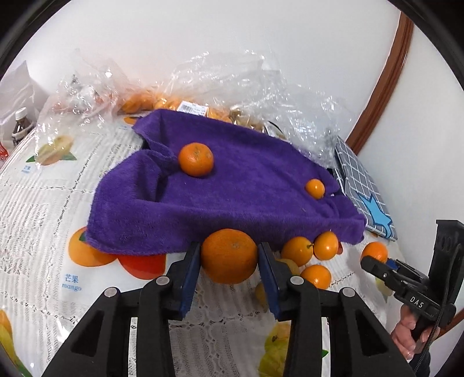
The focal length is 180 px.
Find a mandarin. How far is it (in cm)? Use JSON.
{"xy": [195, 159], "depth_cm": 18.6}
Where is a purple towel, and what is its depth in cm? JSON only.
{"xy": [232, 199], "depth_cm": 20.1}
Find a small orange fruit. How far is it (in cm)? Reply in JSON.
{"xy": [315, 188], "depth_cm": 26.6}
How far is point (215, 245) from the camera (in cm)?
10.6
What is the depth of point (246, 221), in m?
0.143
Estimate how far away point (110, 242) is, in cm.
10.6
